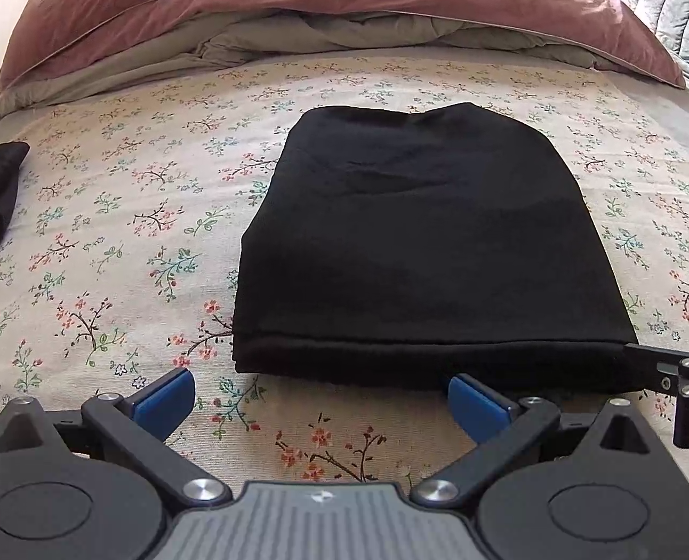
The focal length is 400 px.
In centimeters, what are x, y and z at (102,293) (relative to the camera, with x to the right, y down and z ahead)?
(-18.6, 1.0, 26.6)

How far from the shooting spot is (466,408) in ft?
0.406

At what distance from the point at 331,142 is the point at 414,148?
0.073 m

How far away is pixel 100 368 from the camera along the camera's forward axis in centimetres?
22.0

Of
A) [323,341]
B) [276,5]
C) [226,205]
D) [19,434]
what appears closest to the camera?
[19,434]

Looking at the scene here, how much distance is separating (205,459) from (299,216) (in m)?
0.155

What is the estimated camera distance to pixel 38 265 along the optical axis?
29.2cm

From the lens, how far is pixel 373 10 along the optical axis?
61.1 centimetres

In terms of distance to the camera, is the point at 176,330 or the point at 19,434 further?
the point at 176,330

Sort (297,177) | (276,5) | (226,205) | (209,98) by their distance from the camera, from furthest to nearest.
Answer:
(276,5) → (209,98) → (226,205) → (297,177)

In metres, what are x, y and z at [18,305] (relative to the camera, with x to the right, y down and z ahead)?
(-0.283, 0.023, 0.258)

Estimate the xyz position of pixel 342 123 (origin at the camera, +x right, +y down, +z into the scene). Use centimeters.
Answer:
(-0.1, -14.7, 35.3)

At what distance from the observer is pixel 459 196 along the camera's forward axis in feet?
0.926

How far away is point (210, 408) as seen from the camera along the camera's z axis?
0.205m

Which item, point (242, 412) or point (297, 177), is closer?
point (242, 412)

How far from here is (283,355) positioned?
19.7 cm

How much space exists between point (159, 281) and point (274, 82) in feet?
1.358

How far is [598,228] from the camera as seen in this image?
0.970 ft

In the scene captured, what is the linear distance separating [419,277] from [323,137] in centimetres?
17.1

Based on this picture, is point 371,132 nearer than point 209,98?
Yes

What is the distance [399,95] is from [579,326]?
15.77 inches

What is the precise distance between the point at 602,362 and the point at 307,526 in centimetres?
19.0

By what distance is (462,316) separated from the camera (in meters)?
0.202
